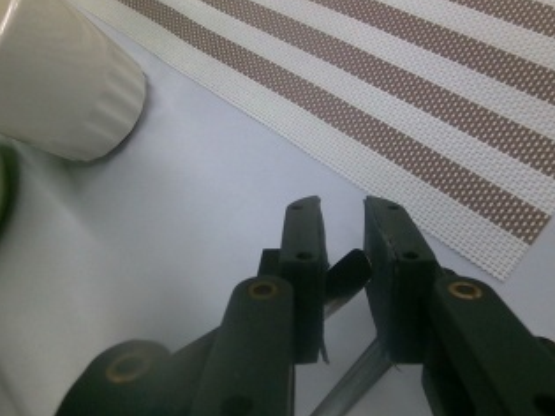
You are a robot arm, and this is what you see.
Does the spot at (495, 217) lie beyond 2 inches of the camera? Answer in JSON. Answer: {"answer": true}
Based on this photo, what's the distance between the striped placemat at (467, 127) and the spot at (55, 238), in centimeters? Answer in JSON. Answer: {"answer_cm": 19.3}
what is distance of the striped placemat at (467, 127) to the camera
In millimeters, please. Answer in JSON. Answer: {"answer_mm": 131}
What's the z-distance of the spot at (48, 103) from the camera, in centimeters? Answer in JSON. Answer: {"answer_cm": 15.5}
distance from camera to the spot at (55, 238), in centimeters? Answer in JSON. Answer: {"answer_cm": 19.6}
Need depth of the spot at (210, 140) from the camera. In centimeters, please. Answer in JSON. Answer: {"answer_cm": 17.4}
